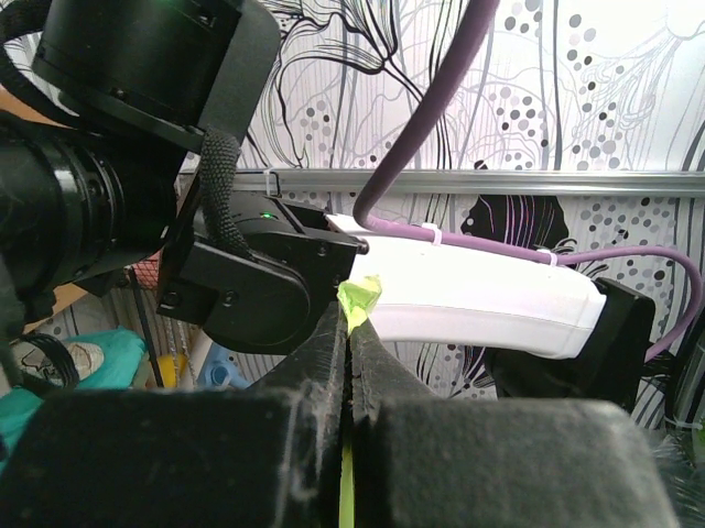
**Would you say the spot at (429,153) is behind the spot at (185,56), depth-wise, from the camera's view?
[a] No
[b] Yes**
b

**For this image, determine the depth of the spot at (304,118).
[a] 65.0 cm
[b] 31.2 cm**
a

**Which is farther away in this picture, the spot at (216,26) or the spot at (446,210)?
[a] the spot at (446,210)
[b] the spot at (216,26)**
a

**camera distance: the spot at (364,339) less than the spot at (94,503)?
[a] Yes
[b] No**
b

